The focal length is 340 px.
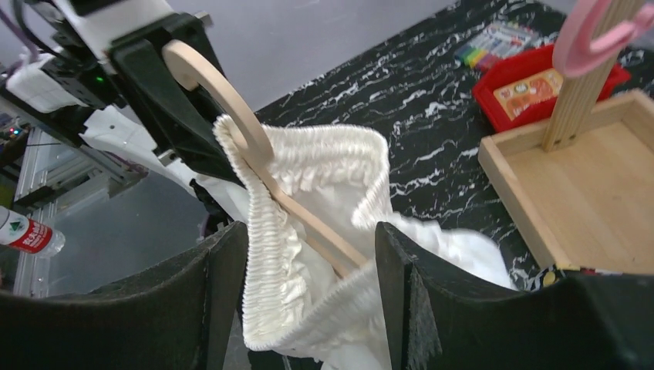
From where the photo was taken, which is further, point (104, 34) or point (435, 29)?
point (435, 29)

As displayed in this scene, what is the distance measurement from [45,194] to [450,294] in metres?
1.101

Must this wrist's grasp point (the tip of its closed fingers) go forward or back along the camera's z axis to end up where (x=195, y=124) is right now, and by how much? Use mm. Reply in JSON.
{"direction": "forward", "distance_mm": 73}

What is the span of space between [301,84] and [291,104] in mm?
65

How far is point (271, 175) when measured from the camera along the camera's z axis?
0.204 meters

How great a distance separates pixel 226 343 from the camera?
0.387 feet

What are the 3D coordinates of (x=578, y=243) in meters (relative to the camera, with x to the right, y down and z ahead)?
(0.339, 0.075, 0.448)

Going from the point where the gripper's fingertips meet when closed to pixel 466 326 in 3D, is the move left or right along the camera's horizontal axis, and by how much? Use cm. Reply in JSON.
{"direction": "right", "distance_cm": 3.1}

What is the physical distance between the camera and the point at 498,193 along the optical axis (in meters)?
0.515

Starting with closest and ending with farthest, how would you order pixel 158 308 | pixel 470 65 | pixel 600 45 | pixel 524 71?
pixel 158 308, pixel 600 45, pixel 524 71, pixel 470 65

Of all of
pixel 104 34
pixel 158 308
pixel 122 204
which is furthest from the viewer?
pixel 122 204

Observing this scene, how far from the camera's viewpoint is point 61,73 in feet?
1.008

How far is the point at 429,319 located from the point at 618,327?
0.149 feet

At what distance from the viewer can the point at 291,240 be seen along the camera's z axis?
218 mm

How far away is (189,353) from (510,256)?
48.9 cm

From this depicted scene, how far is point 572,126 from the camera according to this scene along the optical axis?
480mm

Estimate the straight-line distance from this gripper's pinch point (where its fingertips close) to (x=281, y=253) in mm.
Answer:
74

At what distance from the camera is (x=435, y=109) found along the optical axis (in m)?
0.646

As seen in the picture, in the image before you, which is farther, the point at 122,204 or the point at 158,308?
the point at 122,204

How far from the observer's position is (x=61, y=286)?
2.253ft

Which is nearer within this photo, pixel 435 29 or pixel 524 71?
pixel 524 71

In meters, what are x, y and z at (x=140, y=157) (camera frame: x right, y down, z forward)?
(-0.289, -0.048, 0.514)

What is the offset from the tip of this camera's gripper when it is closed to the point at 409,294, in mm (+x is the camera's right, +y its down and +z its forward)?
(30, 11, -59)

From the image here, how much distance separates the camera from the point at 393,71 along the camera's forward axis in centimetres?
73.3

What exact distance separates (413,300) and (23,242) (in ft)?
2.875

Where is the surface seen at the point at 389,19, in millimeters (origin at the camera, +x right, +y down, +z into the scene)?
(150, -406, 799)
